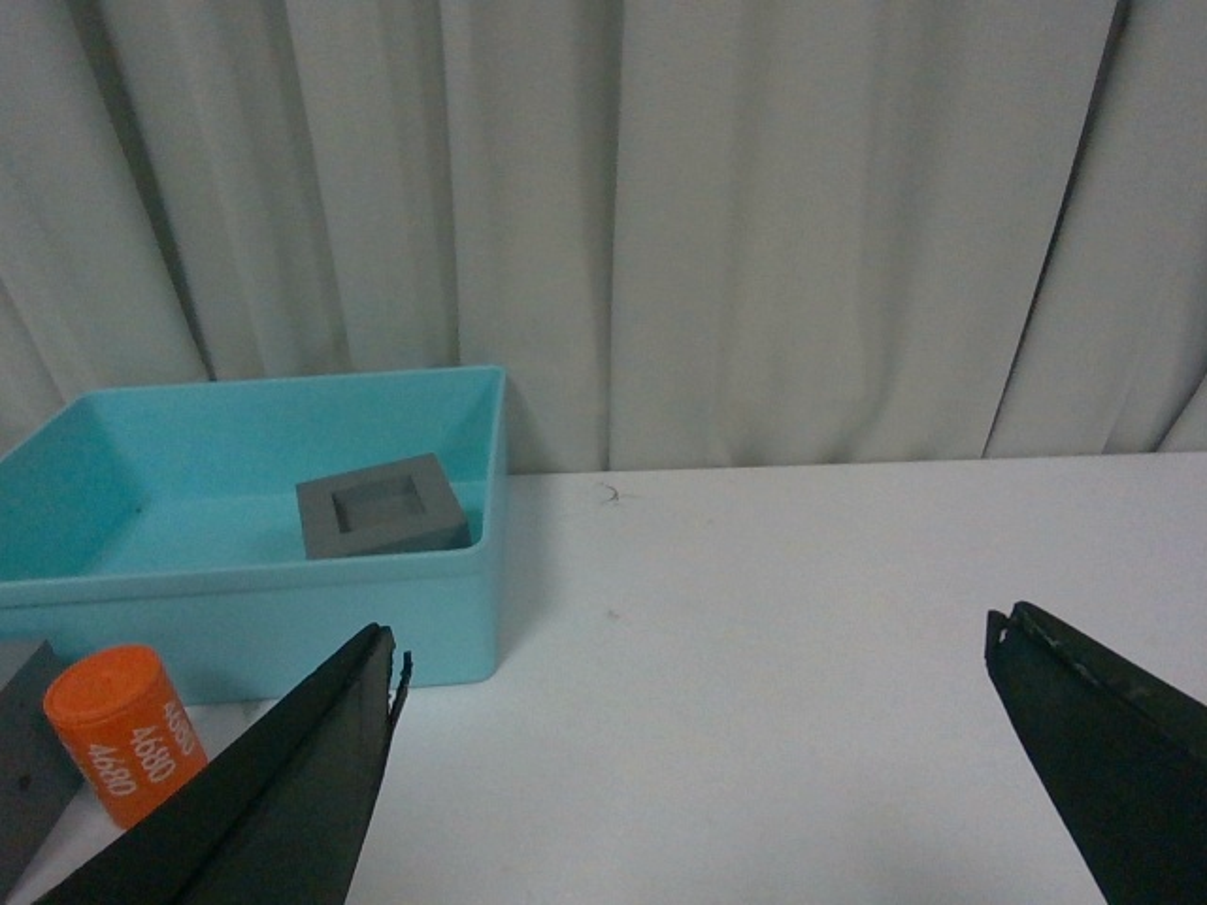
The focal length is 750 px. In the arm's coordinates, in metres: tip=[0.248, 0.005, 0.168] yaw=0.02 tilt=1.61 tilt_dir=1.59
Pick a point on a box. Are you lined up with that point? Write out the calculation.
Box: pixel (455, 604)
Where the gripper would land if lowered vertically: below the image
Gap right in the image ~ -0.094 m
Gap up in the image ~ 0.239 m
Image right, in the arm's axes = (cos(yaw), sin(yaw)) = (cos(0.02), sin(0.02)) = (1.000, 0.020)
Image up, in the arm's axes = (-sin(yaw), cos(yaw)) = (-0.020, 1.000)
Move = gap right * image right + gap up * image up = -0.094 * (1.000, 0.020) + 0.239 * (-0.020, 1.000) = (-0.099, 0.237) m
Target = tip + move = (0.248, 0.005) + (-0.099, 0.237) = (0.149, 0.242) m
Distance to move = sqrt((-0.099)**2 + 0.237**2) = 0.257 m
Lined up (within 0.02 m)? 0.257 >= 0.02, so no
